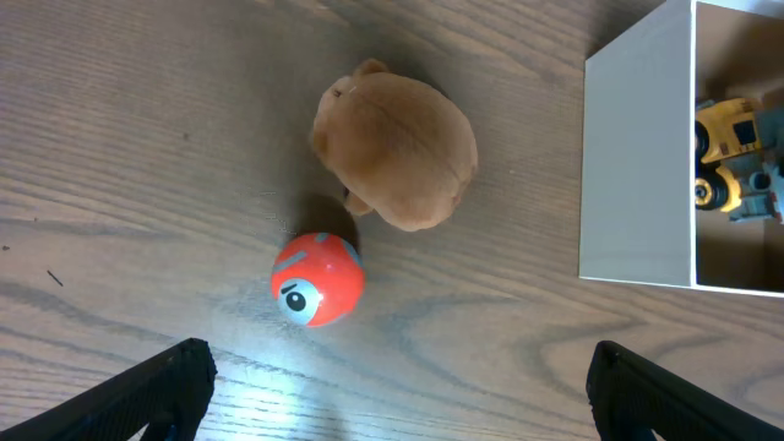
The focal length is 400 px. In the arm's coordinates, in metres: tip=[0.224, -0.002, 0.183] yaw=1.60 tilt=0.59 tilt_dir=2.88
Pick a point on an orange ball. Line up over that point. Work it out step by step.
Orange ball: at (316, 283)
Going straight down, the gripper lands at: (346, 303)
Error right in the image ~ -0.018 m
Error up in the image ~ 0.013 m
Image right, in the arm's axes = (cos(yaw), sin(yaw)) = (cos(1.60), sin(1.60)) = (-0.029, 1.000)
Image up, in the arm's axes = (-sin(yaw), cos(yaw)) = (-1.000, -0.029)
Move = error right * image right + error up * image up = -0.018 * (-0.029, 1.000) + 0.013 * (-1.000, -0.029) = (-0.012, -0.018) m
Target = tip + move = (0.224, -0.002) + (-0.012, -0.018) = (0.212, -0.020) m
Distance to move = sqrt((-0.012)**2 + (-0.018)**2) = 0.022 m
Lined up to begin with (within 0.02 m)? 0.022 >= 0.02, so no
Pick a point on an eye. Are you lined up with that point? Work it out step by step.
Eye: at (298, 299)
Going straight down, the gripper lands at: (346, 303)
Error right in the image ~ -0.028 m
Error up in the image ~ 0.003 m
Image right, in the arm's axes = (cos(yaw), sin(yaw)) = (cos(1.60), sin(1.60)) = (-0.029, 1.000)
Image up, in the arm's axes = (-sin(yaw), cos(yaw)) = (-1.000, -0.029)
Move = error right * image right + error up * image up = -0.028 * (-0.029, 1.000) + 0.003 * (-1.000, -0.029) = (-0.002, -0.028) m
Target = tip + move = (0.224, -0.002) + (-0.002, -0.028) = (0.222, -0.030) m
Distance to move = sqrt((-0.002)**2 + (-0.028)**2) = 0.028 m
Lined up (within 0.02 m)? 0.028 >= 0.02, so no
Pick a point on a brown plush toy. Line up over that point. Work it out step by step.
Brown plush toy: at (393, 135)
Going straight down, the gripper lands at: (346, 303)
Error right in the image ~ 0.023 m
Error up in the image ~ 0.095 m
Image right, in the arm's axes = (cos(yaw), sin(yaw)) = (cos(1.60), sin(1.60)) = (-0.029, 1.000)
Image up, in the arm's axes = (-sin(yaw), cos(yaw)) = (-1.000, -0.029)
Move = error right * image right + error up * image up = 0.023 * (-0.029, 1.000) + 0.095 * (-1.000, -0.029) = (-0.096, 0.020) m
Target = tip + move = (0.224, -0.002) + (-0.096, 0.020) = (0.128, 0.018) m
Distance to move = sqrt((-0.096)**2 + 0.020**2) = 0.098 m
Lined up to begin with (within 0.02 m)? 0.098 >= 0.02, so no
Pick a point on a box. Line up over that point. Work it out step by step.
Box: at (687, 240)
Going straight down, the gripper lands at: (346, 303)
Error right in the image ~ 0.186 m
Error up in the image ~ 0.038 m
Image right, in the arm's axes = (cos(yaw), sin(yaw)) = (cos(1.60), sin(1.60)) = (-0.029, 1.000)
Image up, in the arm's axes = (-sin(yaw), cos(yaw)) = (-1.000, -0.029)
Move = error right * image right + error up * image up = 0.186 * (-0.029, 1.000) + 0.038 * (-1.000, -0.029) = (-0.043, 0.185) m
Target = tip + move = (0.224, -0.002) + (-0.043, 0.185) = (0.181, 0.183) m
Distance to move = sqrt((-0.043)**2 + 0.185**2) = 0.190 m
Lined up to begin with (within 0.02 m)? 0.190 >= 0.02, so no
